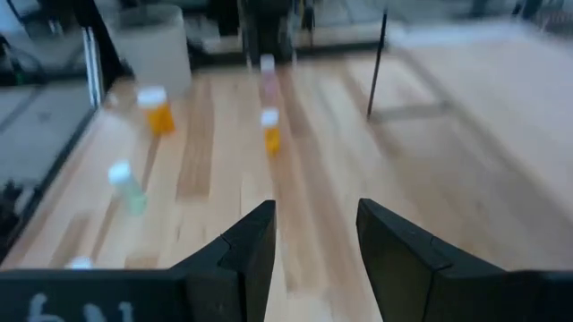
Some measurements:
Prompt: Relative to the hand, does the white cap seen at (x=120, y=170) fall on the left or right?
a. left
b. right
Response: a. left

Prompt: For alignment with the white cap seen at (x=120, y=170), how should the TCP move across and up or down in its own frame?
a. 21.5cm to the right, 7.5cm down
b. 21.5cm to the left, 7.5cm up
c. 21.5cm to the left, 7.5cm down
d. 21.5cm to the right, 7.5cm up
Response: c. 21.5cm to the left, 7.5cm down

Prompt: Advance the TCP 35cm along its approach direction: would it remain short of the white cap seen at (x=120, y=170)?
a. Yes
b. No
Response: b. No

